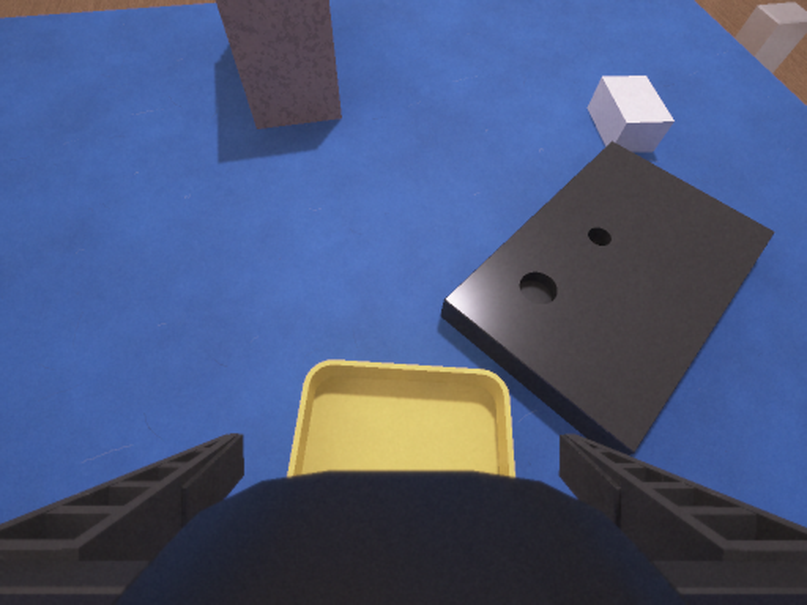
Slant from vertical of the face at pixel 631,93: 90°
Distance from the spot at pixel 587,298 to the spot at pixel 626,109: 15cm
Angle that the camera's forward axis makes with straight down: 29°
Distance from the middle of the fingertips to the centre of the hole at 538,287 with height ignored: 11cm
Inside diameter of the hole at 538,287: 2cm
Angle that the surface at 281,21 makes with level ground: 90°
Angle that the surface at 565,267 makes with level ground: 0°
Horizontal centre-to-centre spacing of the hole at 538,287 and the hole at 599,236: 5cm
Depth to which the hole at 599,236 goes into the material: 1cm
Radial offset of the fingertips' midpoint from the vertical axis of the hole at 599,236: 17cm
